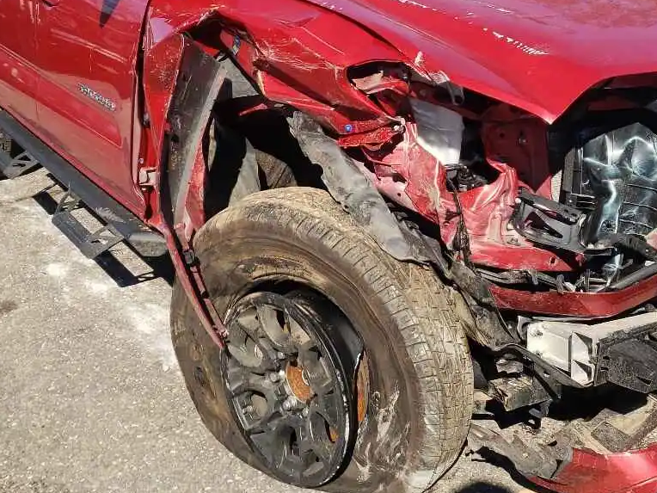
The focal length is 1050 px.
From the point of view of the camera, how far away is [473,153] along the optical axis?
272cm

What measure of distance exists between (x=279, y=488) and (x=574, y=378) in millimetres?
1089

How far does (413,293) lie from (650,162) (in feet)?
2.40

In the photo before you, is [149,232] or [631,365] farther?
[149,232]

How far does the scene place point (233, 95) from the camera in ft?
9.77

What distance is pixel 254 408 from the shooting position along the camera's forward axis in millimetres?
3114

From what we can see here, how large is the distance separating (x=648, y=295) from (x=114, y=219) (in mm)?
2023

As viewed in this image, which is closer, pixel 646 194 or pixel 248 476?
pixel 646 194

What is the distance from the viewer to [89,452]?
3.47m

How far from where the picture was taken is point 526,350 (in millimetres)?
2533

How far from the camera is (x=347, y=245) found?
262 centimetres

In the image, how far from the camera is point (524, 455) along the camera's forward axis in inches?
103

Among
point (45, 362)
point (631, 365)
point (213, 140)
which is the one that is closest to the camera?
point (631, 365)

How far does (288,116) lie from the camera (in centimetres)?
282

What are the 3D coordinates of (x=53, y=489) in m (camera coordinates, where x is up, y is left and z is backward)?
(-0.72, 0.82, -3.30)

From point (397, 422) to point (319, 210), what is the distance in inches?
22.5

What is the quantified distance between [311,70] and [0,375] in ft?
6.66

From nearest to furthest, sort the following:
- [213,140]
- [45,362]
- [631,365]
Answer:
[631,365]
[213,140]
[45,362]

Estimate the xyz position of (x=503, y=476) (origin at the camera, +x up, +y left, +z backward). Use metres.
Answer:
(-0.68, -0.52, -3.20)

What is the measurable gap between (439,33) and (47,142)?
8.30ft

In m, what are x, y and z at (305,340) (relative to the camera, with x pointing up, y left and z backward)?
(-0.25, 0.06, -2.85)

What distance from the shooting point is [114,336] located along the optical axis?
426cm
